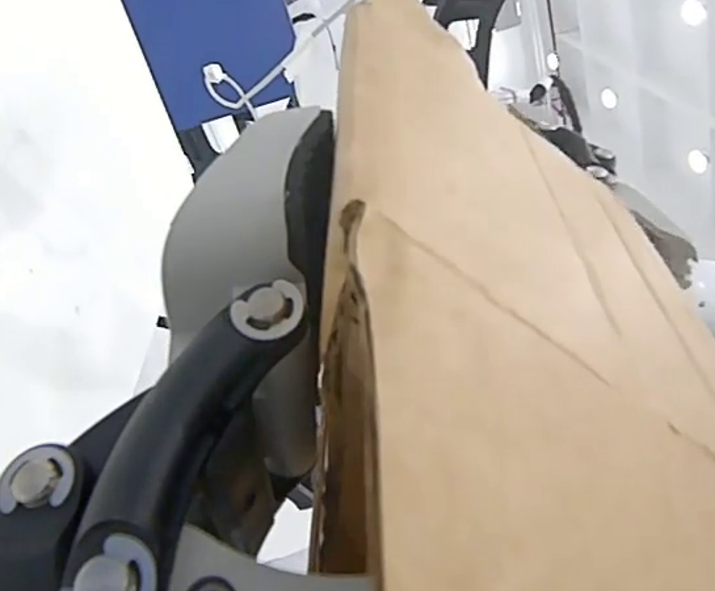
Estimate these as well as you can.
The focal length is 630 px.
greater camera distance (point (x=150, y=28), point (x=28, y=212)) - Point (x=150, y=28)
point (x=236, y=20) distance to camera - 1.450 meters
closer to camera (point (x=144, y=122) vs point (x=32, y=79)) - Point (x=32, y=79)
